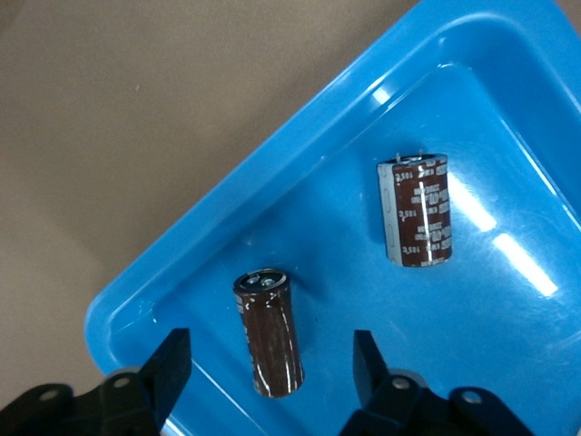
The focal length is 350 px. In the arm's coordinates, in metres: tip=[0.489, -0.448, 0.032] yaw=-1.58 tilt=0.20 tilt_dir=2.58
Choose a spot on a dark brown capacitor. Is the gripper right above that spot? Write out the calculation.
Dark brown capacitor: pixel (270, 333)
Going straight down, the gripper lands at: (274, 341)
Gap right in the picture ≈ -0.003 m
Gap up in the picture ≈ 0.005 m
Picture right, in the arm's axes = (cos(yaw), sin(yaw)) = (cos(-1.58), sin(-1.58)) = (-0.009, -1.000)
Picture up, in the arm's axes = (-sin(yaw), cos(yaw)) = (1.000, -0.009)
Move = gap right · picture right + gap up · picture up = -0.003 · (-0.009, -1.000) + 0.005 · (1.000, -0.009) = (0.005, 0.003) m
Goal = tip + move = (0.489, -0.448) + (0.005, 0.003) = (0.494, -0.445) m
Length of the move = √(0.005² + 0.003²) = 0.006 m
Lined up (within 0.02 m)? 0.006 < 0.02, so yes
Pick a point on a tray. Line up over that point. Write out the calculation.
Tray: pixel (273, 194)
Going straight down, the gripper lands at: (274, 341)
Gap right in the picture ≈ -0.002 m
Gap up in the picture ≈ 0.071 m
Picture right, in the arm's axes = (cos(yaw), sin(yaw)) = (cos(-1.58), sin(-1.58)) = (-0.009, -1.000)
Picture up, in the arm's axes = (-sin(yaw), cos(yaw)) = (1.000, -0.009)
Move = gap right · picture right + gap up · picture up = -0.002 · (-0.009, -1.000) + 0.071 · (1.000, -0.009) = (0.071, 0.001) m
Goal = tip + move = (0.489, -0.448) + (0.071, 0.001) = (0.560, -0.447) m
Length of the move = √(0.071² + 0.001²) = 0.071 m
Already lined up (within 0.02 m)? 0.071 ≥ 0.02, so no
